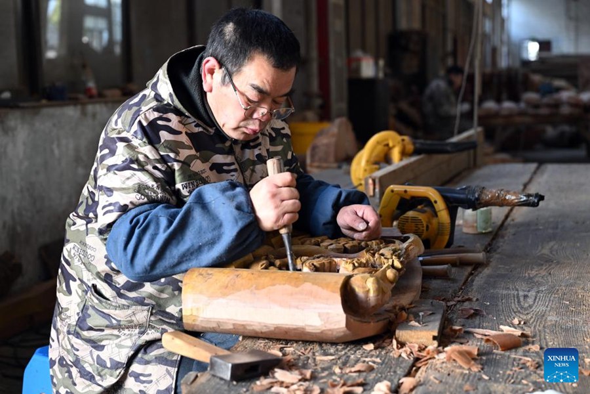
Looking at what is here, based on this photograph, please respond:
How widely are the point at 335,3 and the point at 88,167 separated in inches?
236

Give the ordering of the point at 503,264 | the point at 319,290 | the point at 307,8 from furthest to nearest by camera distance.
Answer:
1. the point at 307,8
2. the point at 503,264
3. the point at 319,290

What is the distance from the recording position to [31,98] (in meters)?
4.80

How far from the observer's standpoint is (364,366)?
4.90 ft

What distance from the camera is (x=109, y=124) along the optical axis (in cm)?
192

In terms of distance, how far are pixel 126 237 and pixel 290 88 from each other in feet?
2.01

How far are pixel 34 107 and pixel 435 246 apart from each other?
3133mm

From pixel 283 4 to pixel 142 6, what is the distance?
2577 millimetres

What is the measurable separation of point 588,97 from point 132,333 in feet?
39.1

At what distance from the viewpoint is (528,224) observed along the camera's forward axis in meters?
3.01

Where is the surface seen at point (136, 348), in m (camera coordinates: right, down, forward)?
(-0.41, 0.39, 1.81)

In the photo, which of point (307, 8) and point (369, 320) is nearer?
point (369, 320)

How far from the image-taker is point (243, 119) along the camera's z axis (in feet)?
6.34

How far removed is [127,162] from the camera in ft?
5.85

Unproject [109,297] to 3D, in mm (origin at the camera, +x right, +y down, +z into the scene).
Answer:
(-492, 265, 1866)

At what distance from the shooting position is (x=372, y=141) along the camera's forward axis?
3721mm

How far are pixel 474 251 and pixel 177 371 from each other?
1124 millimetres

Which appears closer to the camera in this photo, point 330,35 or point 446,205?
point 446,205

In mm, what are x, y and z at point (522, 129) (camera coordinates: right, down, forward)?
(4578, -1350, 14164)

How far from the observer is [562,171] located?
457 centimetres

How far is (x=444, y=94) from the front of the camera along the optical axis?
10.3m

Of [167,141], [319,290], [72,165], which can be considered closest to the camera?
[319,290]

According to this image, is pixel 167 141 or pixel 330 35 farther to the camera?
pixel 330 35
